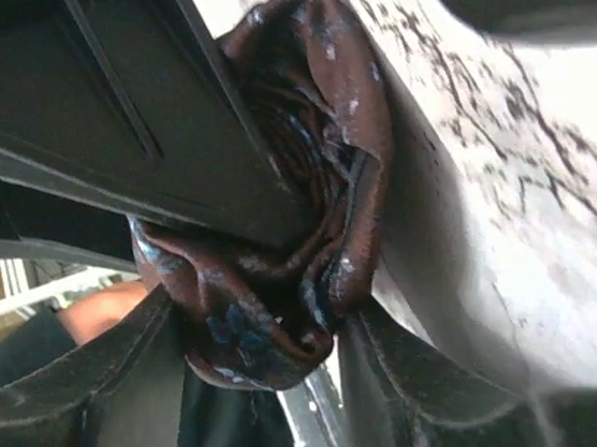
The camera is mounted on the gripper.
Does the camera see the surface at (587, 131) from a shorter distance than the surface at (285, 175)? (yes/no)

yes

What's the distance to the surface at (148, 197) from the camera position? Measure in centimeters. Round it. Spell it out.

twelve centimetres

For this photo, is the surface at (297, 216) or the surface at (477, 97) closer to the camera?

the surface at (477, 97)

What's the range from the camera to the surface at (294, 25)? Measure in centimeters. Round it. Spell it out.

thirteen centimetres

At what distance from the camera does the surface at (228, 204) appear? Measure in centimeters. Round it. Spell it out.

twelve centimetres

